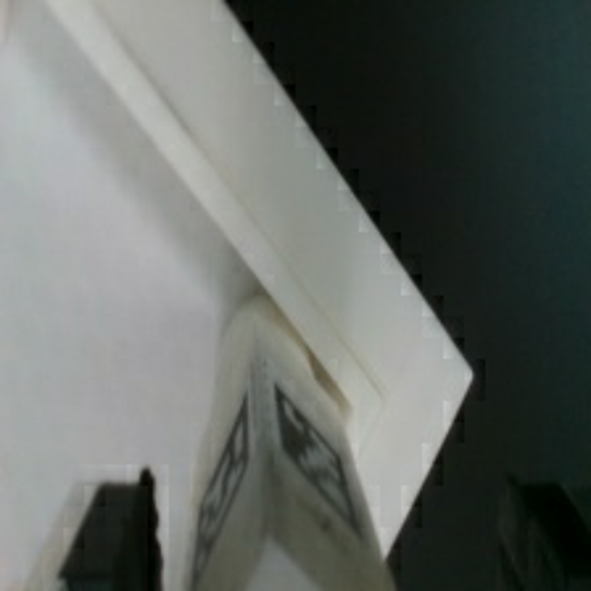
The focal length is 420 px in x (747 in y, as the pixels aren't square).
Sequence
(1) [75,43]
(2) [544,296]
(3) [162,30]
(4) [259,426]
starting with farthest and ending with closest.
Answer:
(2) [544,296] > (1) [75,43] > (3) [162,30] > (4) [259,426]

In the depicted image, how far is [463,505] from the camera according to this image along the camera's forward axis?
17.0 cm

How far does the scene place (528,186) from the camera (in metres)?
0.154

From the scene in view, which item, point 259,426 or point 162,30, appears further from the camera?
point 162,30

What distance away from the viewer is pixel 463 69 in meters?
0.145

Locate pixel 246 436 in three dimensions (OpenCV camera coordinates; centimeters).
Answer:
(-1.1, 1.7, 8.6)

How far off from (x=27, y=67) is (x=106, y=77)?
38mm

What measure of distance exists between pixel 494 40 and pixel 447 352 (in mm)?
66

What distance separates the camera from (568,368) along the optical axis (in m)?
0.167

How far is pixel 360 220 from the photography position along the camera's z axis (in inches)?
4.66

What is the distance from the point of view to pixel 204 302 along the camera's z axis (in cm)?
14.3

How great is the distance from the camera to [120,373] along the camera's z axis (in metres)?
0.142

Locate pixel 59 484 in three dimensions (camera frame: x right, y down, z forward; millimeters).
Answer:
(-83, 37, 144)

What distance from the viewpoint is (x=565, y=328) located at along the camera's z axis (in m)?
0.164

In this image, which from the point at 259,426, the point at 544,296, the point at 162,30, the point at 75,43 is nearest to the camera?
the point at 259,426

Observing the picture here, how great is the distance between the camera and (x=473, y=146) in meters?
0.149

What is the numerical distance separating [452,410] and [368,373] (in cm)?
2.8

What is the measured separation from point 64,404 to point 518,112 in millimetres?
168

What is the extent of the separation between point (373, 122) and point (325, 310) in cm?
4.6

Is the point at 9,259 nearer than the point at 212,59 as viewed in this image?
No

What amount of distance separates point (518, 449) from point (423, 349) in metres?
0.072

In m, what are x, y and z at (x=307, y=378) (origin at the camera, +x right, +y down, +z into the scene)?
(0.002, 0.014, 0.121)

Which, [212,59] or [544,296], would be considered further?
[544,296]
